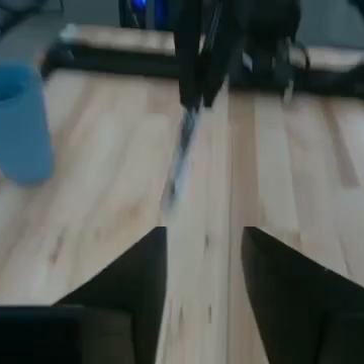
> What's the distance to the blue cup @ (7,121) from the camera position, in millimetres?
316 millimetres.
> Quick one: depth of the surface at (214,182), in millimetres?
414 millimetres.
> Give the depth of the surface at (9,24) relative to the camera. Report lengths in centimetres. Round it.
266 centimetres.
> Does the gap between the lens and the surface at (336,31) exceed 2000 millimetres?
Yes.
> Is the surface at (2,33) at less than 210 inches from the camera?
Yes.
